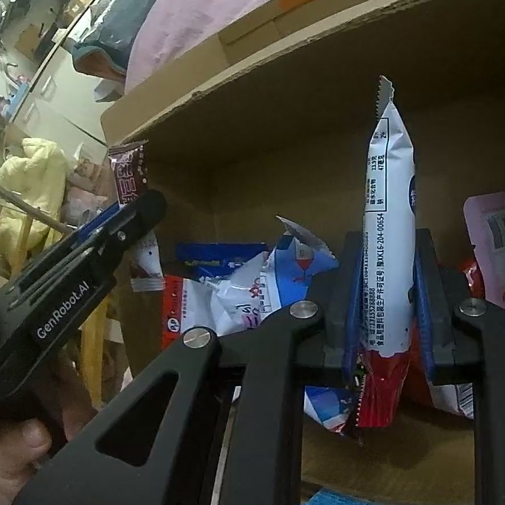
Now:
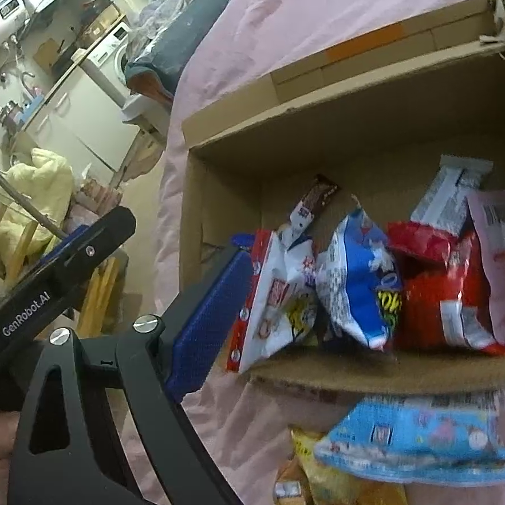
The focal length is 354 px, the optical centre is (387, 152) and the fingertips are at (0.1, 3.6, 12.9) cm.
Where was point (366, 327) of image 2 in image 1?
[322, 401]
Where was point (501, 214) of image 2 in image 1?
out of view
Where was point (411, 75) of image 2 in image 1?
[378, 17]
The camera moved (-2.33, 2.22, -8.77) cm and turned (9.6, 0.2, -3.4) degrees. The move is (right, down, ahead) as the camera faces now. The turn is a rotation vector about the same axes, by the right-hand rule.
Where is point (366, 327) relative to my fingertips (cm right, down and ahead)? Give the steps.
In image 1: (322, 401)
Lens distortion: too large to triangulate
Depth ≈ 18.8 cm
Right of the camera ≈ -1.2 cm
Down from the camera ≈ 10.2 cm
Offset = (right, down, depth) − fingertips = (-1.2, 10.2, 18.8) − (0.1, 3.6, 12.9) = (-1.3, 6.6, 5.9) cm
Between the fingers? no
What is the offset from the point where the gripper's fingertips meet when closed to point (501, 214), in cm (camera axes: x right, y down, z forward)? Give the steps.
In image 1: out of view, so can't triangulate
Depth ≈ 23.7 cm
Right of the camera ≈ 8.0 cm
Down from the camera ≈ 4.4 cm
Offset = (right, down, depth) − fingertips = (8.0, 4.4, 23.7) − (0.1, 3.6, 12.9) = (7.9, 0.8, 10.8) cm
Between the fingers? no
